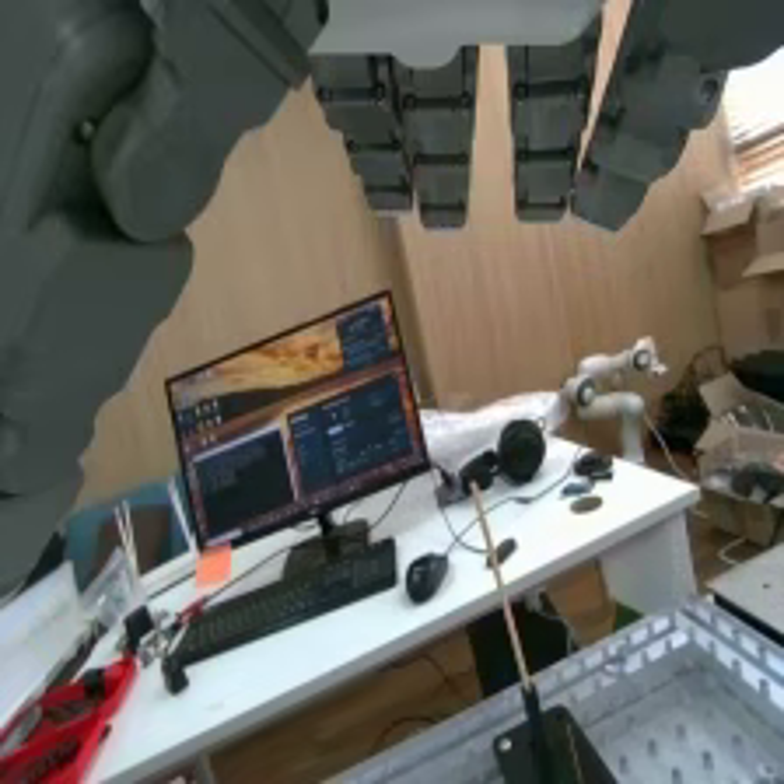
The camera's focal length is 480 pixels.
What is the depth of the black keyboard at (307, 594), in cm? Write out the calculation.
True span ≈ 41.8 cm
Edge pixels: (180, 644), (395, 561)
Span in the image = √((395 − 180)² + (644 − 561)²) = 230 px
Depth = focal length × true span ÷ span in the image = 480 × 41.8 ÷ 230 = 87.2 cm
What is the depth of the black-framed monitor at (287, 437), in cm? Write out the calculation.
True span ≈ 51.5 cm
Edge pixels: (184, 461), (416, 409)
Span in the image = √((416 − 184)² + (461 − 409)²) = 238 px
Depth = focal length × true span ÷ span in the image = 480 × 51.5 ÷ 238 = 103.9 cm
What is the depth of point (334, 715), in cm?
181.0
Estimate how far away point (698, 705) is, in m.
0.368
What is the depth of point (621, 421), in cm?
251.3
